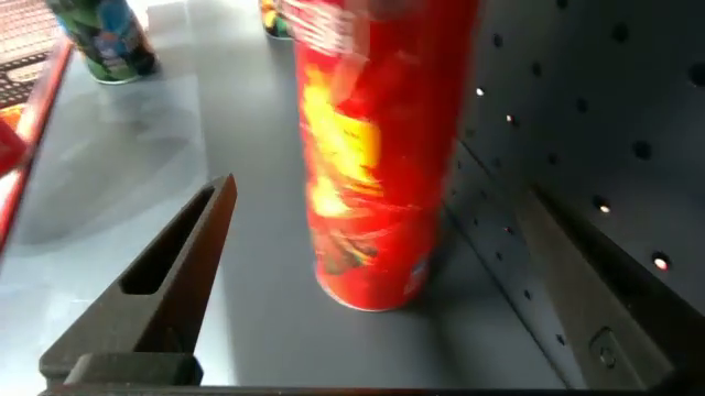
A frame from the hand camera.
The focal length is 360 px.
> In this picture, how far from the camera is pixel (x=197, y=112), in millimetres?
343 mm
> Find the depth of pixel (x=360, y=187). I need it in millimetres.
123 mm
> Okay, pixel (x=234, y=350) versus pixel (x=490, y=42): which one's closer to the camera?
Pixel (x=490, y=42)
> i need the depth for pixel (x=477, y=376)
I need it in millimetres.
187 mm
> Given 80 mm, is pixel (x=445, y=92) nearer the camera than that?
Nope
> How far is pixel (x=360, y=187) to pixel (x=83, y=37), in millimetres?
351 mm
